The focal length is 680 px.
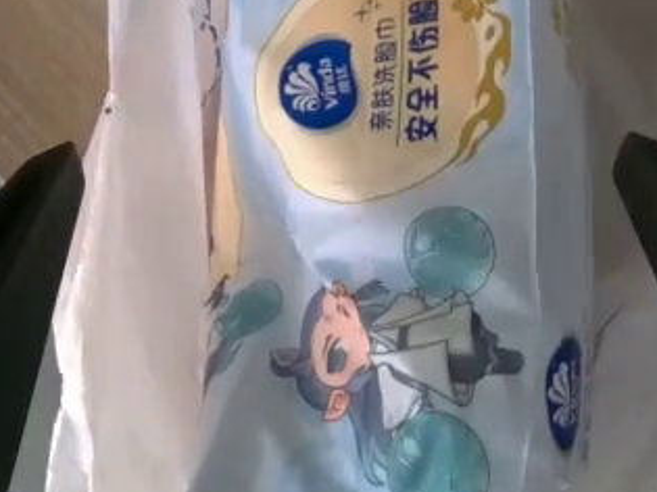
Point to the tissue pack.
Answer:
(388,134)

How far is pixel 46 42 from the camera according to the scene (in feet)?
0.838

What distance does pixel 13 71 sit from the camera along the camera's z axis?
25.7 cm

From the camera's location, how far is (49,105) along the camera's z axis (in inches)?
9.88

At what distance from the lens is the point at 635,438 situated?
20.3cm

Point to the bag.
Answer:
(138, 345)

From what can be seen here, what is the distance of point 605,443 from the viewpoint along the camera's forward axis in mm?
205
